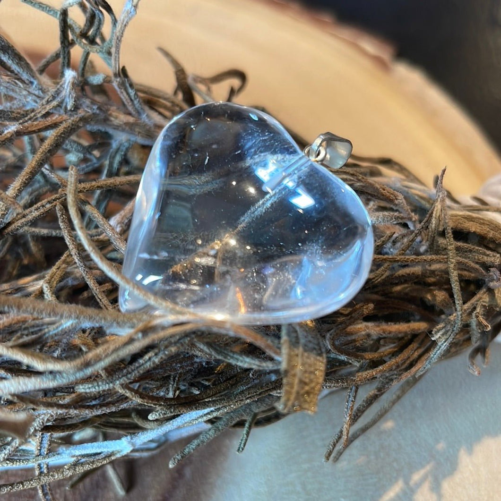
[request] Estimate the real-world distance between the heart-shaped crystal near (244, 223) and the silver bail near (329, 150).
[reply] ~1.3cm
[request] Which one is less deep in the scene, pixel (336, 266) or pixel (439, 402)?
[reply] pixel (336, 266)
[request] distance from pixel (321, 193) to pixel (201, 335)?
[reply] ~2.3cm
[request] From this vantage point, how far off is the heart-shaped crystal near (244, 223)?
[reply] ~9.1cm
